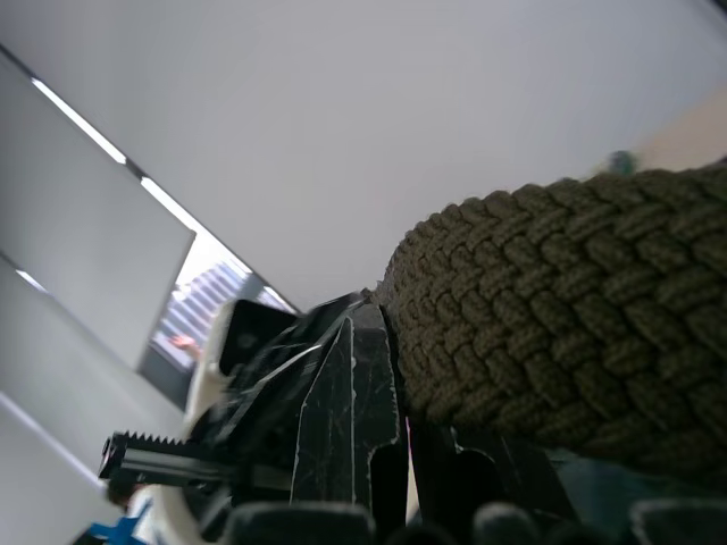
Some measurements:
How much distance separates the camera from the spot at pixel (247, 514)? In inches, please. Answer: 1.9 inches
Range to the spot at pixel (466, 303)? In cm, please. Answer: 6.6 centimetres
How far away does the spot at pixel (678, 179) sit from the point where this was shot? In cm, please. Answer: 6.2 centimetres
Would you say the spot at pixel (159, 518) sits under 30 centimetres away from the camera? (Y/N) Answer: Y
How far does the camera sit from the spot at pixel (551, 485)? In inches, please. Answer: 2.4 inches
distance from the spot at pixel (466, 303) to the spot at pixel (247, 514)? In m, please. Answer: 0.040 metres
